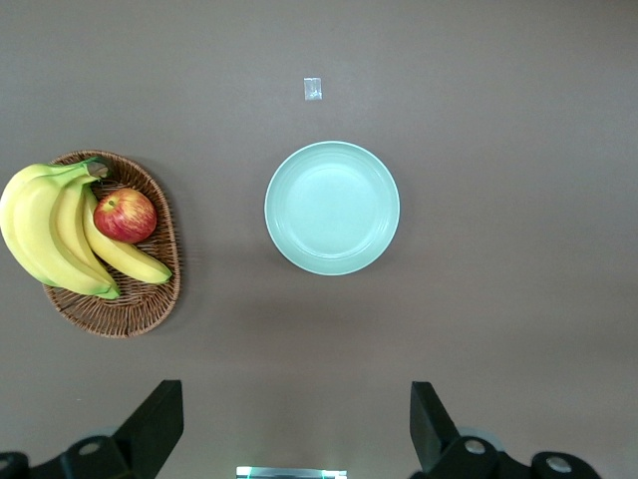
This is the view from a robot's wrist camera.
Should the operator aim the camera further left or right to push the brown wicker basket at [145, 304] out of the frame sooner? right
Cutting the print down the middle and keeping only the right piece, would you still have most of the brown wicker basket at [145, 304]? no
